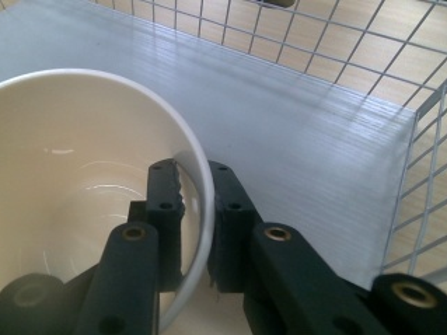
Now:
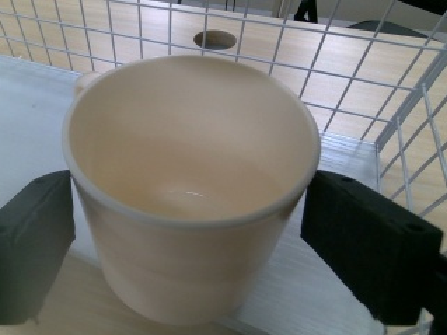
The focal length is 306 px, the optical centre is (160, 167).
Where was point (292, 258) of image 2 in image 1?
[313, 196]
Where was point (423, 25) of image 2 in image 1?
out of view
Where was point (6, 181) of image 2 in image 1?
hidden
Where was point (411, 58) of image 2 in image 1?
out of view
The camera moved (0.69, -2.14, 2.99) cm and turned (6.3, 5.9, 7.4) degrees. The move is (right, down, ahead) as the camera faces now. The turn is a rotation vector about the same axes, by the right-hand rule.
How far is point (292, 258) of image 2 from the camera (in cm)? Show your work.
Same point in image 1: (313, 196)
Lens distortion: small
Without the rotation = (313, 196) rotated by (-6.3, -5.9, -7.4) degrees = (282, 211)
Parallax in y = 211 - 258 = -47 px
Pixels from centre = 211 - 167 = 44 px
Depth = (focal length * move down - pixels from centre * move ahead) / parallax = (306 * (-2.14) - 44 * 2.99) / (-47) = (-654.84 - 131.56) / (-47) = -786.4 / (-47) = 16.7 cm
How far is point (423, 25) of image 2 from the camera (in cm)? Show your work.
Same point in image 1: out of view, so can't triangulate
Depth by eye ≈ 129.4 cm
